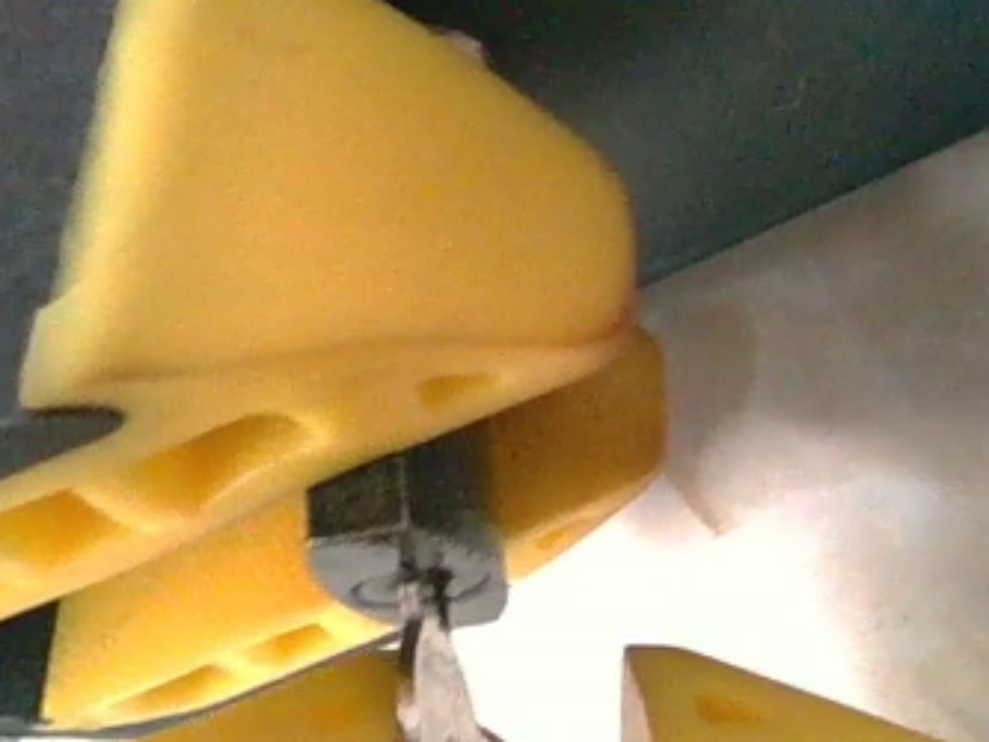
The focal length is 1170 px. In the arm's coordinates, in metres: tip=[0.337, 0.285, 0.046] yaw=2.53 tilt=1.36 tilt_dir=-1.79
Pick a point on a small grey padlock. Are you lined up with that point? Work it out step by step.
Small grey padlock: at (408, 553)
Where the gripper would land if lowered straight down: (531, 705)
Gap right in the picture ≈ 0.002 m
Gap up in the picture ≈ 0.010 m
Picture right, in the arm's axes = (cos(yaw), sin(yaw)) = (cos(2.53), sin(2.53)) = (-0.819, 0.574)
Picture up, in the arm's axes = (-sin(yaw), cos(yaw)) = (-0.574, -0.819)
Move = gap right × picture right + gap up × picture up = 0.002 × (-0.819, 0.574) + 0.010 × (-0.574, -0.819) = (-0.007, -0.007) m
Goal = tip + move = (0.337, 0.285) + (-0.007, -0.007) = (0.330, 0.278) m
Distance to move = √((-0.007)² + (-0.007)²) = 0.010 m
Lined up (within 0.02 m)? 0.010 < 0.02, so yes
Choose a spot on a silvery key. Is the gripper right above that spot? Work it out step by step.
Silvery key: at (438, 713)
Where the gripper would land if lowered straight down: (531, 705)
Gap right in the picture ≈ 0.002 m
Gap up in the picture ≈ -0.002 m
Picture right, in the arm's axes = (cos(yaw), sin(yaw)) = (cos(2.53), sin(2.53)) = (-0.819, 0.574)
Picture up, in the arm's axes = (-sin(yaw), cos(yaw)) = (-0.574, -0.819)
Move = gap right × picture right + gap up × picture up = 0.002 × (-0.819, 0.574) + (-0.002) × (-0.574, -0.819) = (0.000, 0.003) m
Goal = tip + move = (0.337, 0.285) + (0.000, 0.003) = (0.337, 0.288) m
Distance to move = √(0.000² + 0.003²) = 0.003 m
Lined up (within 0.02 m)? 0.003 < 0.02, so yes
